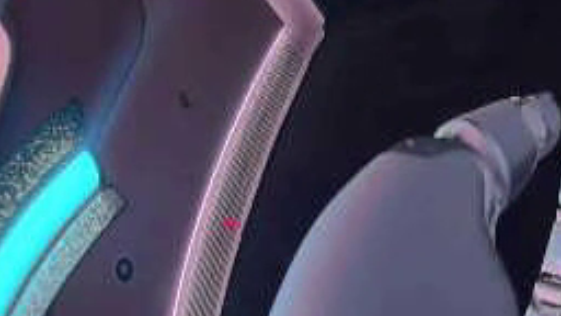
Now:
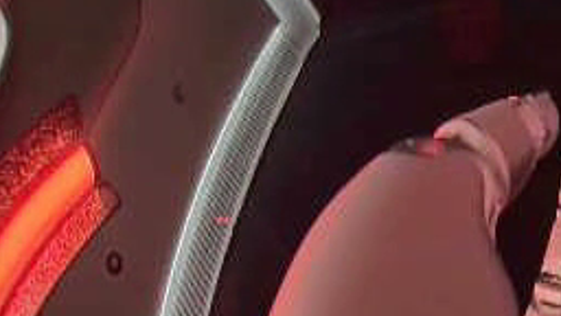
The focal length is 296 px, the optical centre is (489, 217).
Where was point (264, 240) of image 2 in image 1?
[271, 242]
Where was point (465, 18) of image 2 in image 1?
[469, 12]
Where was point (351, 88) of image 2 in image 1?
[356, 87]
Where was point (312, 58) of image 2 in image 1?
[316, 59]
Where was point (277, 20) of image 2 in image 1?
[281, 23]
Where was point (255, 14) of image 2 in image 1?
[258, 17]
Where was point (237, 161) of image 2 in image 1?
[244, 164]
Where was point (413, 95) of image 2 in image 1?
[417, 90]
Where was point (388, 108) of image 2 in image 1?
[394, 105]
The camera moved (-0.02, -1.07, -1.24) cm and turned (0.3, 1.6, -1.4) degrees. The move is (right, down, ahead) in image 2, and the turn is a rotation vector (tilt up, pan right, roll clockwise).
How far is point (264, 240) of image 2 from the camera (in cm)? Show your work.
Same point in image 1: (271, 242)
Lens distortion: too large to triangulate
Estimated depth ≈ 103.3 cm
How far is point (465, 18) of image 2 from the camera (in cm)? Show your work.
Same point in image 1: (469, 12)
Lens distortion: too large to triangulate
Estimated depth ≈ 103.0 cm
